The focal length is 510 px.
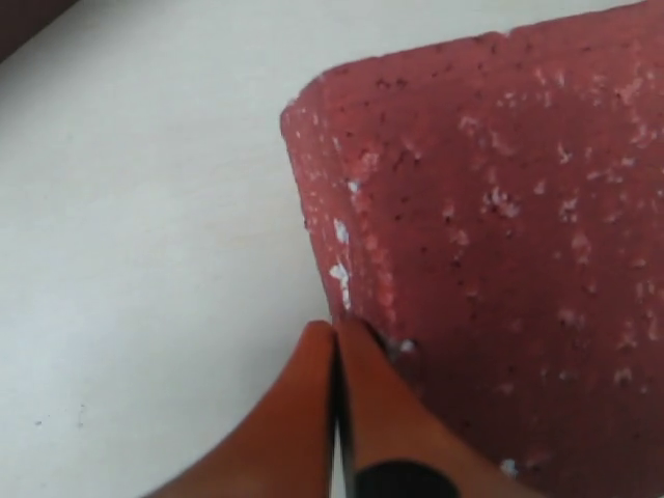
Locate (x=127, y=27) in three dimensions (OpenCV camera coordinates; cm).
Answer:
(-7.0, -6.8, 17.7)

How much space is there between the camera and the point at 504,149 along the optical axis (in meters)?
0.110

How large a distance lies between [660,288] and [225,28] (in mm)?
156

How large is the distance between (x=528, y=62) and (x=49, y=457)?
17.5 cm

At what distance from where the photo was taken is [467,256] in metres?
0.105

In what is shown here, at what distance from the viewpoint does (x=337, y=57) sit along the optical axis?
0.635 feet

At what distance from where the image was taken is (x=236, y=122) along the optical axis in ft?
0.600

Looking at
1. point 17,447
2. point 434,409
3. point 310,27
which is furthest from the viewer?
point 310,27

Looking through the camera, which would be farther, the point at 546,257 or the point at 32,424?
the point at 32,424

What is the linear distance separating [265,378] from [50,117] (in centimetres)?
11.2

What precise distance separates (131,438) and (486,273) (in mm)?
127

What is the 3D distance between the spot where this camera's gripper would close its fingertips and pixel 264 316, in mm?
65

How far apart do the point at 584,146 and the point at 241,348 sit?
12.3 centimetres

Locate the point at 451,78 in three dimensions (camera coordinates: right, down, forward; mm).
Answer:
(26, -32, 111)

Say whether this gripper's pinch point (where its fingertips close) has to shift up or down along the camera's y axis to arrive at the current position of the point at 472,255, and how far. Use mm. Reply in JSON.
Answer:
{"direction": "up", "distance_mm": 26}

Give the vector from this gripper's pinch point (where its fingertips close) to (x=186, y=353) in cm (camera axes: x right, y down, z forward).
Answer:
(-5.0, 1.1, 5.2)

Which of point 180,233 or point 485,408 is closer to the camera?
point 485,408

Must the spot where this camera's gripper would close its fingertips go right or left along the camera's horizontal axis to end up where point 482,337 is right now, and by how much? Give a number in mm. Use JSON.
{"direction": "right", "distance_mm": 29}

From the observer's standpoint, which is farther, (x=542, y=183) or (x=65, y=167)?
(x=65, y=167)

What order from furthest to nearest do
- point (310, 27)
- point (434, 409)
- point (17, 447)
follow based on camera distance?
1. point (310, 27)
2. point (17, 447)
3. point (434, 409)

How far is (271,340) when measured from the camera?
17.9cm

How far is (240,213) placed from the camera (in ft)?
0.592

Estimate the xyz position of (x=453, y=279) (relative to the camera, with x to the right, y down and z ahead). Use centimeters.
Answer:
(2.5, 1.1, 10.4)

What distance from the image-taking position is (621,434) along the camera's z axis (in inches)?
4.20

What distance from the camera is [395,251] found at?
10.4 centimetres

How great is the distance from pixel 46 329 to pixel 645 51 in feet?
0.600

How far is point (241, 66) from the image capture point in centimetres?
18.5
